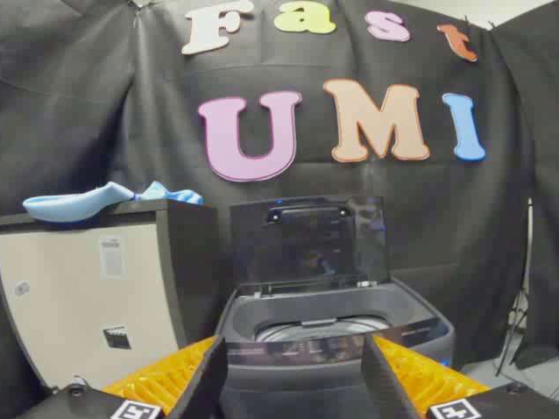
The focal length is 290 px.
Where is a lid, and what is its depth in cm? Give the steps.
Position in the image: (309, 240)
Endpoints: (233, 249), (385, 238)
Span in the image = sqrt((385 - 233)^2 + (249 - 238)^2) = 152 px
Actual span: about 33.7 cm
Distance from the camera = focal length * actual span / span in the image = 290 * 33.7 / 152 = 64.3 cm
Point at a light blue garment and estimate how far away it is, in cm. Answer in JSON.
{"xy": [75, 207], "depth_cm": 26.0}
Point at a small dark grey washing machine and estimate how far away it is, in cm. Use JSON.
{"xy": [317, 297], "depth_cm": 60.2}
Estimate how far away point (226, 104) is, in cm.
76.0
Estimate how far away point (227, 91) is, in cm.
75.7
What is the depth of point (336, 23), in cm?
77.5
